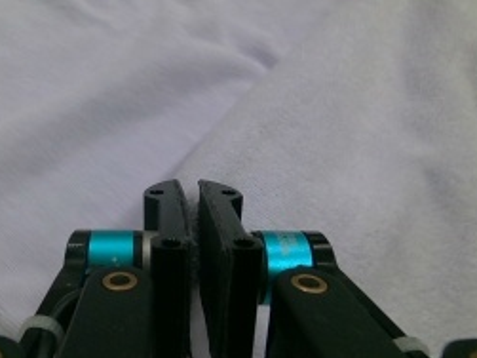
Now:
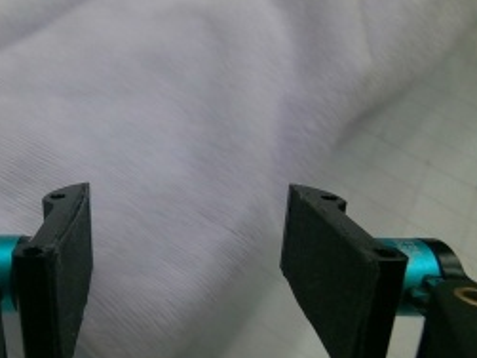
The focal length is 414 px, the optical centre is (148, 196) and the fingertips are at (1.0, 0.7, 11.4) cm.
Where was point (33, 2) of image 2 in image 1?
[120, 85]
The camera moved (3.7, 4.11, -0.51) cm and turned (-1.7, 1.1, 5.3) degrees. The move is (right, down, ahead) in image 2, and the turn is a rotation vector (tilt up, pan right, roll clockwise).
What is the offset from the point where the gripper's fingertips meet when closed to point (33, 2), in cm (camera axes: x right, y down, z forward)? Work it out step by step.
Same point in image 1: (120, 85)
Lens distortion: small
With the camera's turn undone = (120, 85) rotated by (1.7, -1.1, -5.3) degrees = (101, 75)
Parallax in y = 75 − 2 = 73 px
Pixels from centre = 75 − 196 = -121 px
Depth = (focal length × move down − pixels from centre × move ahead) ÷ parallax = (414 × 4.11 − (-121) × (-0.51)) ÷ 73 = (1701.54 − 61.71) ÷ 73 = 1639.83 ÷ 73 = 22.5 cm
Right of the camera = (x − centre x) × depth ÷ focal length = (33 − 148) × 22.5 ÷ 414 = -6.2 cm
Down from the camera = (y − centre y) × depth ÷ focal length = (2 − 196) × 22.5 ÷ 414 = -10.5 cm
From the fingertips = (right, down, depth) − fingertips = (-6.2, -10.5, 22.5) − (1.0, 0.7, 11.4) = (-7.2, -11.2, 11.1) cm
Would the fingertips close on that exact spot? no
